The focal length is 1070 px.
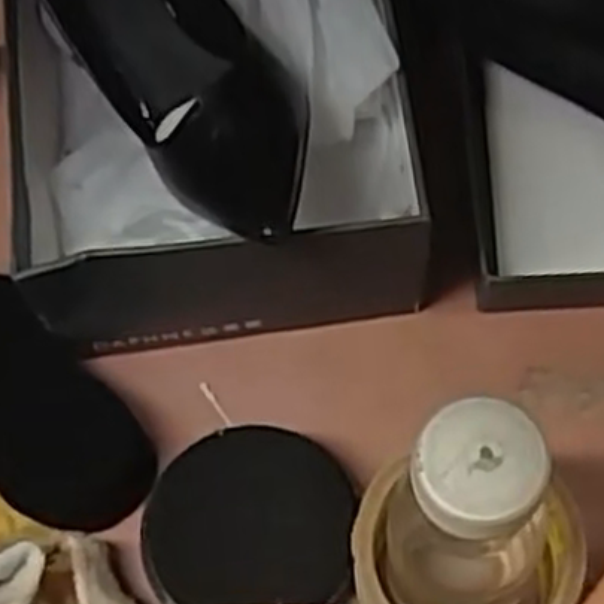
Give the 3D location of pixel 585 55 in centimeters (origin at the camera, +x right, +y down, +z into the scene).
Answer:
(14.1, -12.2, 53.3)

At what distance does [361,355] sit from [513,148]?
0.14m

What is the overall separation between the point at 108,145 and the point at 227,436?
149 mm

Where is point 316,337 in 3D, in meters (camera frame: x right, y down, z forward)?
(0.008, 0.018, 0.520)

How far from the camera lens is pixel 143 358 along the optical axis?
51.3 centimetres

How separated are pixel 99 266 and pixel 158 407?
0.08 meters

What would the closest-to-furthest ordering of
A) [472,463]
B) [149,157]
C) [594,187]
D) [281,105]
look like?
1. [472,463]
2. [281,105]
3. [149,157]
4. [594,187]

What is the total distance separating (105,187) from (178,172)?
0.188 ft

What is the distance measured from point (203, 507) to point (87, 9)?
0.24 metres

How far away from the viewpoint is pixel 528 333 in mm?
514

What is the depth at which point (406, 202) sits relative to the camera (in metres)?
0.51

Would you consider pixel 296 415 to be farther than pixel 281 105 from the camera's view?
Yes

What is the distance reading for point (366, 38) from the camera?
0.48 metres

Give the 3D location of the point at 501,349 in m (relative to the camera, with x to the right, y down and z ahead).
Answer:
(0.097, 0.023, 0.515)

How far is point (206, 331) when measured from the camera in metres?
0.51

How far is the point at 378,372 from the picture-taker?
1.693 feet

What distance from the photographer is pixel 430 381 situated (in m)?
0.51

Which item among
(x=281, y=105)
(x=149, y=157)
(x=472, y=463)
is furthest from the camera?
(x=149, y=157)

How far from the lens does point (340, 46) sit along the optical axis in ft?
1.61

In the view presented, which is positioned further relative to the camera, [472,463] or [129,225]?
[129,225]

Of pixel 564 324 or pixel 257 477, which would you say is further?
pixel 564 324

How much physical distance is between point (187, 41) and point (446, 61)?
0.13 metres

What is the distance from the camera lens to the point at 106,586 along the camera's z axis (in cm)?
44.7
